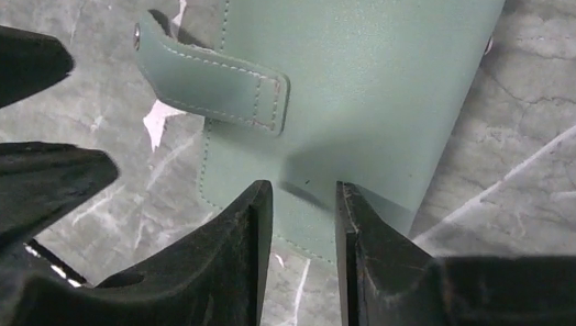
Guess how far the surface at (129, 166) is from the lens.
roughly 21.7 centimeters

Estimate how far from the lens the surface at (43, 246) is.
roughly 27.7 centimeters

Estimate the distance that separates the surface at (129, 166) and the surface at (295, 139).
roughly 10.0 centimeters

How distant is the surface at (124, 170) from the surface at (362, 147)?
roughly 12.4 centimeters

